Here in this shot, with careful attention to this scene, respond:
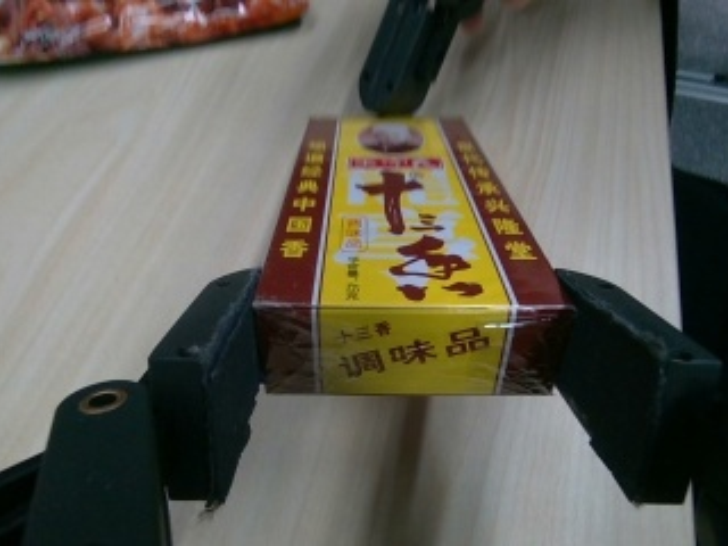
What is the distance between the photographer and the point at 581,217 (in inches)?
7.56

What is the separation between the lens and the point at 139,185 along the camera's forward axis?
199 millimetres

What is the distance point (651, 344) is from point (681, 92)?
1418mm

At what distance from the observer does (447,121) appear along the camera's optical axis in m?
0.176

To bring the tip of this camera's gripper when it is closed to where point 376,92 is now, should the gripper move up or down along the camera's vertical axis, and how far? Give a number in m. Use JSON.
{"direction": "up", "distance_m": 0.075}

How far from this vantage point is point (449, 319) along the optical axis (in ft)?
0.275

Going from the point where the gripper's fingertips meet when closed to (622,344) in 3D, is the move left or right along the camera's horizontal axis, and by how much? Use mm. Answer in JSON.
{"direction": "right", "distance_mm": 30}

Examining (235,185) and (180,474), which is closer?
(180,474)

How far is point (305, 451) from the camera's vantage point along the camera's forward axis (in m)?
0.147

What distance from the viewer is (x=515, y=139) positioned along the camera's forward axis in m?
0.213

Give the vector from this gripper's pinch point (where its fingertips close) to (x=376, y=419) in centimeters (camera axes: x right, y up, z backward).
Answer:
(-0.6, -3.8, -3.8)

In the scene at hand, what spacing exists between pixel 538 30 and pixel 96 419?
26.9 cm

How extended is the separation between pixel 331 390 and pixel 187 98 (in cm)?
18.5

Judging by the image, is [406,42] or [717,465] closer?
[717,465]

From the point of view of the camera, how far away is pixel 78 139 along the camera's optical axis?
0.696 feet

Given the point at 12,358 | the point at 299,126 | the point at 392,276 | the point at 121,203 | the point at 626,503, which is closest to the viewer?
the point at 392,276

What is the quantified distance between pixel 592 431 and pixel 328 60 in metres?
0.212

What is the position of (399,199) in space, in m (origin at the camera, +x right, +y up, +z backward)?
(0.008, 0.018, -0.118)

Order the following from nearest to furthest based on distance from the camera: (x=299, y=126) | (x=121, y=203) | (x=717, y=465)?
(x=717, y=465)
(x=121, y=203)
(x=299, y=126)

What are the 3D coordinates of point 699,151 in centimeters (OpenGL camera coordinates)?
(75.2, 27.3, -109.8)

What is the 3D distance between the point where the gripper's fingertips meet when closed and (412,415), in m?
0.054

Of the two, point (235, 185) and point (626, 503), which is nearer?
point (626, 503)

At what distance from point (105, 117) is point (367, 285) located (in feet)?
0.621

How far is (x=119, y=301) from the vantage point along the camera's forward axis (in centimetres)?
17.2

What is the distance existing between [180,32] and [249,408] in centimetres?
22.3

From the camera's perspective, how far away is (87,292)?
0.570 feet

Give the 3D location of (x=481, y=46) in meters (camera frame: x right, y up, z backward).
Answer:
(0.058, 0.113, -0.246)
